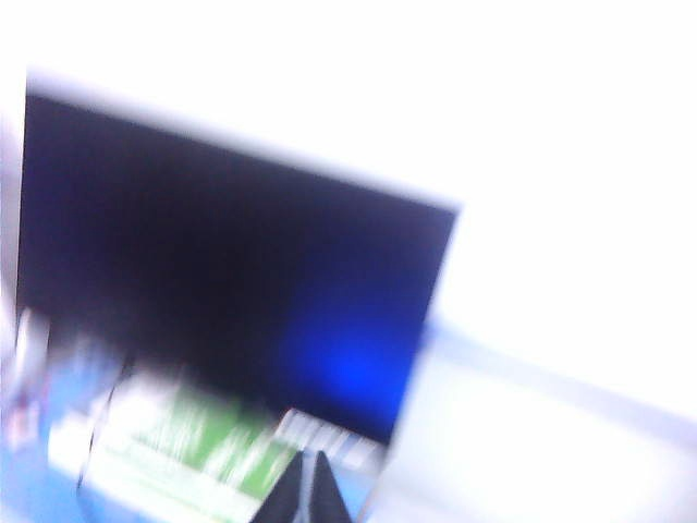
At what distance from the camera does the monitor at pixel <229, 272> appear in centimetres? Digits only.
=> 55.8
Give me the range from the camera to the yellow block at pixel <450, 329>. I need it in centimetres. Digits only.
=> yellow block not found
